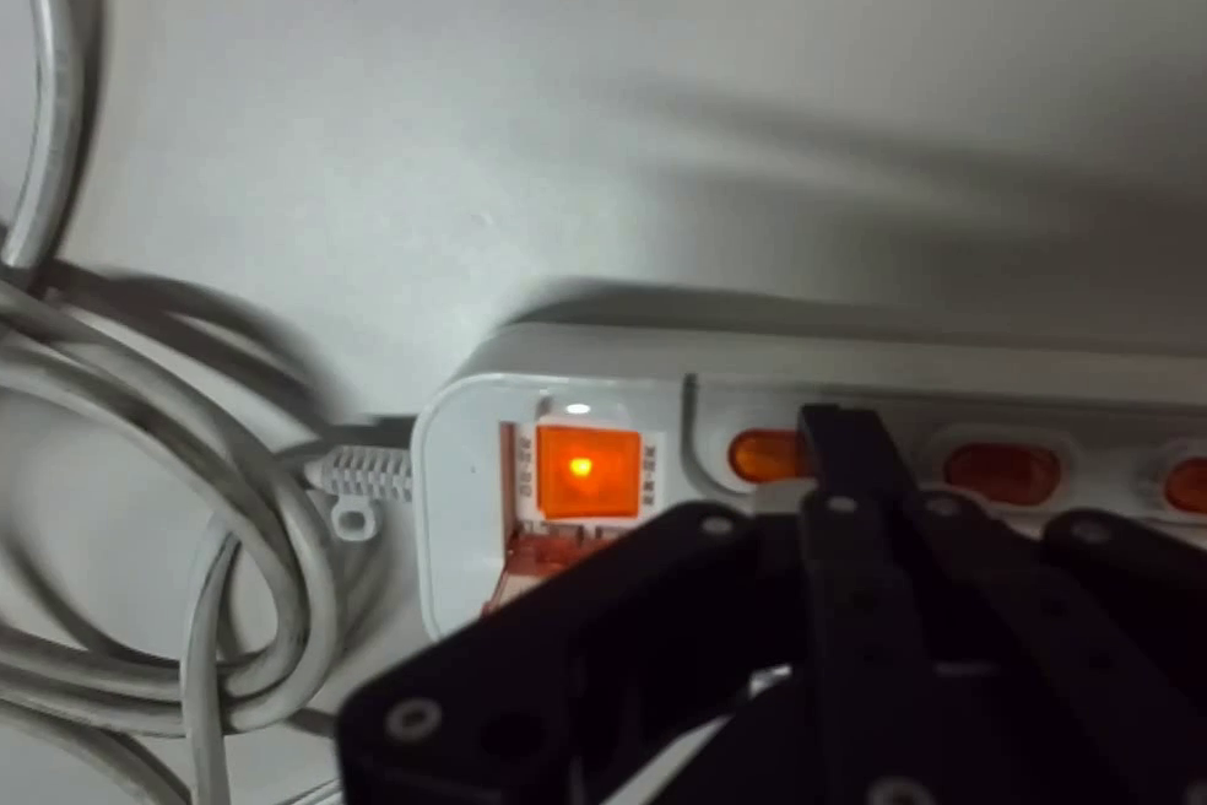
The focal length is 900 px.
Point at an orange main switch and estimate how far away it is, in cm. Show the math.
Pixel: (586, 457)
Opposite edges: (539, 472), (640, 472)
Span in pixels = 640 - 539 = 101 px
Actual span ≈ 2.0 cm
Depth = focal length · actual span / span in pixels = 900 · 2.0 / 101 = 17.8 cm
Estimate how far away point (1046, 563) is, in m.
0.12
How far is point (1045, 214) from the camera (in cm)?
19.4
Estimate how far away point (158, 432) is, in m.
0.18
